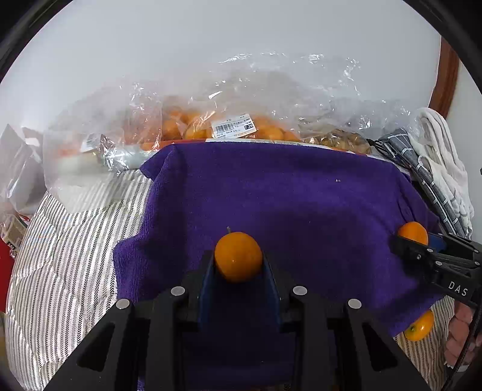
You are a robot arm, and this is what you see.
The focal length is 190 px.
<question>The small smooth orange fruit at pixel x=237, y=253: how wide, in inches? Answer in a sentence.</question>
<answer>The span of the small smooth orange fruit at pixel x=237, y=253 from edge to edge is 1.1 inches.</answer>
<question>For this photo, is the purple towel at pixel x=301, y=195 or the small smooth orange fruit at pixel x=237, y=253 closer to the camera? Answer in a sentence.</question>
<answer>Of the purple towel at pixel x=301, y=195 and the small smooth orange fruit at pixel x=237, y=253, the shallower in depth is the small smooth orange fruit.</answer>
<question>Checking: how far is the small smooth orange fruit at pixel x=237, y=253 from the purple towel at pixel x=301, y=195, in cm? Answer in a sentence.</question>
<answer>Measured point to point, the small smooth orange fruit at pixel x=237, y=253 and the purple towel at pixel x=301, y=195 are 11.3 centimeters apart.</answer>
